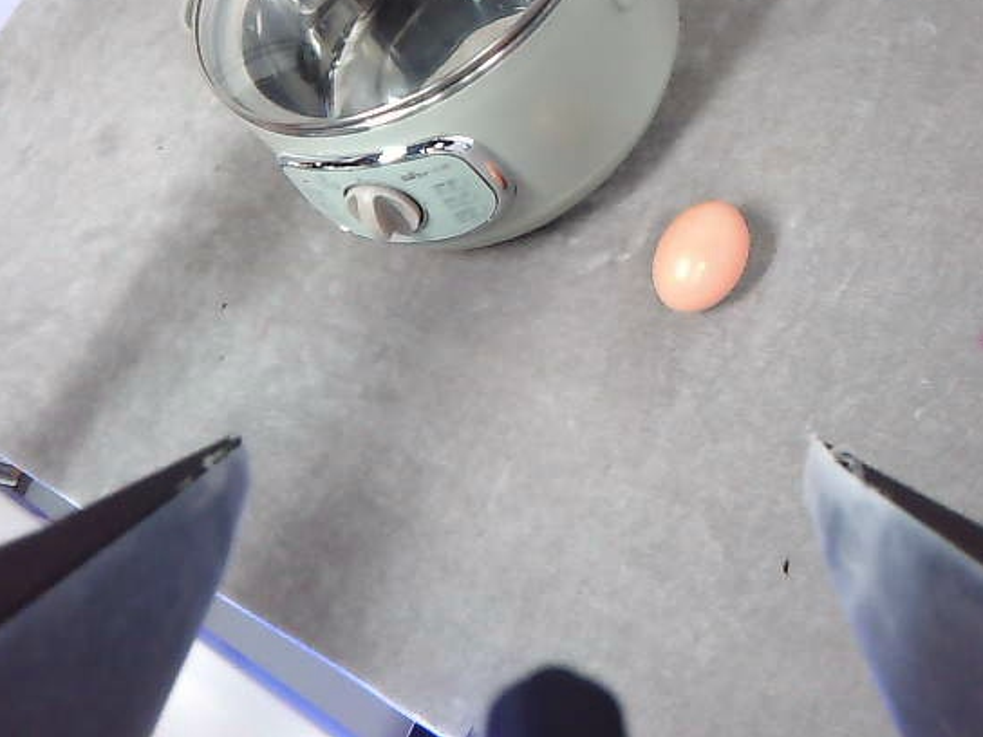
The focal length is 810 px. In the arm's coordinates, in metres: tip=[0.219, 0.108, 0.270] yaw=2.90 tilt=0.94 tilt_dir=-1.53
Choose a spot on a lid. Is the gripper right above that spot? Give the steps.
Lid: at (376, 20)
Going straight down, the gripper lands at: (756, 648)
Offset right in the picture ≈ -0.175 m
Offset up in the picture ≈ 0.348 m
Picture right, in the arm's axes = (cos(yaw), sin(yaw)) = (cos(2.90), sin(2.90)) = (-0.971, 0.239)
Picture up, in the arm's axes = (-sin(yaw), cos(yaw)) = (-0.239, -0.971)
Move = offset right · picture right + offset up · picture up = -0.175 · (-0.971, 0.239) + 0.348 · (-0.239, -0.971) = (0.087, -0.380) m
Goal = tip + move = (0.219, 0.108) + (0.087, -0.380) = (0.306, -0.272) m
Length of the move = √(0.087² + (-0.380)²) = 0.390 m
Lined up (within 0.02 m)? 0.390 ≥ 0.02, so no
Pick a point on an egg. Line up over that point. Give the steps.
Egg: at (702, 250)
Going straight down, the gripper lands at: (756, 648)
Offset right in the picture ≈ 0.000 m
Offset up in the picture ≈ 0.171 m
Picture right, in the arm's axes = (cos(yaw), sin(yaw)) = (cos(2.90), sin(2.90)) = (-0.971, 0.239)
Picture up, in the arm's axes = (-sin(yaw), cos(yaw)) = (-0.239, -0.971)
Move = offset right · picture right + offset up · picture up = 0.000 · (-0.971, 0.239) + 0.171 · (-0.239, -0.971) = (-0.041, -0.166) m
Goal = tip + move = (0.219, 0.108) + (-0.041, -0.166) = (0.178, -0.058) m
Length of the move = √((-0.041)² + (-0.166)²) = 0.171 m
Lined up already (within 0.02 m)? 0.171 ≥ 0.02, so no
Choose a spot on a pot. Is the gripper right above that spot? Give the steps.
Pot: at (544, 47)
Going straight down, the gripper lands at: (756, 648)
Offset right in the picture ≈ -0.047 m
Offset up in the picture ≈ 0.233 m
Picture right, in the arm's axes = (cos(yaw), sin(yaw)) = (cos(2.90), sin(2.90)) = (-0.971, 0.239)
Picture up, in the arm's axes = (-sin(yaw), cos(yaw)) = (-0.239, -0.971)
Move = offset right · picture right + offset up · picture up = -0.047 · (-0.971, 0.239) + 0.233 · (-0.239, -0.971) = (-0.010, -0.237) m
Goal = tip + move = (0.219, 0.108) + (-0.010, -0.237) = (0.209, -0.129) m
Length of the move = √((-0.010)² + (-0.237)²) = 0.237 m
Lined up (within 0.02 m)? 0.237 ≥ 0.02, so no
